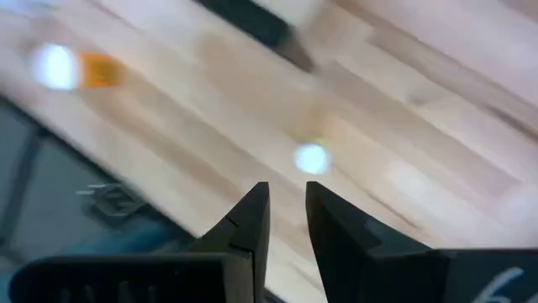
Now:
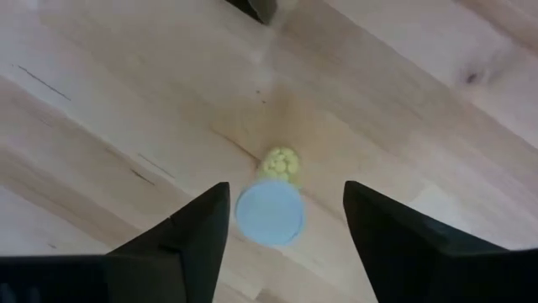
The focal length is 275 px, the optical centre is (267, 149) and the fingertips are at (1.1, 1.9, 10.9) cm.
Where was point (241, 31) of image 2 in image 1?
[296, 76]
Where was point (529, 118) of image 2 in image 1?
[452, 124]
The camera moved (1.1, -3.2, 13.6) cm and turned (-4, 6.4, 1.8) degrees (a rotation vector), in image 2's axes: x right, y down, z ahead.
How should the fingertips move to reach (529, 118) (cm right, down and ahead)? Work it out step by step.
Same point in image 1: (452, 124)
Lens distortion: small
Corrected for the turn = (452, 124) rotated by (4, -6.4, -1.8) degrees = (411, 102)
Parallax in x = 411 - 529 = -118 px
Pixels from centre = 411 - 267 = 144 px
Depth = (focal length * move right - pixels from centre * move ahead) / parallax = (275 * 1.1 - 144 * 13.6) / (-118) = (302.5 - 1958.4) / (-118) = -1655.9 / (-118) = 14.0 cm
Right of the camera: about 13.5 cm
Down from the camera: about -1.6 cm
From the fingertips = (right, down, depth) - fingertips = (13.5, -1.6, 14.0) - (1.1, 1.9, 10.9) = (12.4, -3.5, 3.1) cm
Would the fingertips close on that exact spot? no
